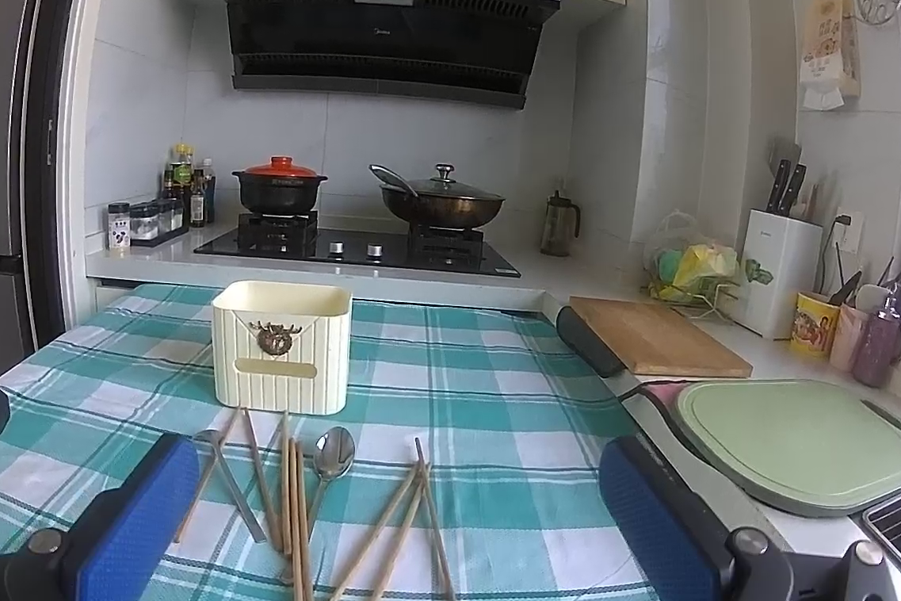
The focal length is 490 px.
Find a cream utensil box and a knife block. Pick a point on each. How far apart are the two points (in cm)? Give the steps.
Cream utensil box: at (280, 339), depth ~ 53.0 cm
Knife block: at (782, 246), depth ~ 72.7 cm
Difference across the image ~ 89.3 cm
Depth difference = 72.7 - 53.0 = 19.7 cm
Distance = sqrt(difference across the image**2 + depth difference**2) = sqrt(89.3**2 + 19.7**2) = 91.4 cm
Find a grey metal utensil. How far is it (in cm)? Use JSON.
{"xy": [205, 436], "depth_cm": 47.4}
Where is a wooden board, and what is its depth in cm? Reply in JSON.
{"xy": [645, 336], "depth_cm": 67.7}
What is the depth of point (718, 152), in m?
0.93
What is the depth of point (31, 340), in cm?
94.1
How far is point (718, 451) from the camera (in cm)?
37.6
